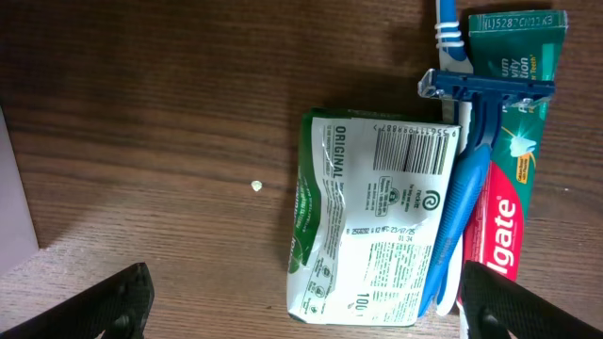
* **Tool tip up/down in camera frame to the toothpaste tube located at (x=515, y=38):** up
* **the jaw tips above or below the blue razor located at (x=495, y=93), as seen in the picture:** below
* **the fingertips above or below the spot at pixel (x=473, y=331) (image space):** above
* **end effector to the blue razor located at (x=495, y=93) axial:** 0.03 m
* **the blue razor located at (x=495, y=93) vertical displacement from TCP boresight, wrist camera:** up by 0.05 m
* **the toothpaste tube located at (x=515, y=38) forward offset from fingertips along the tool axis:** 0.05 m
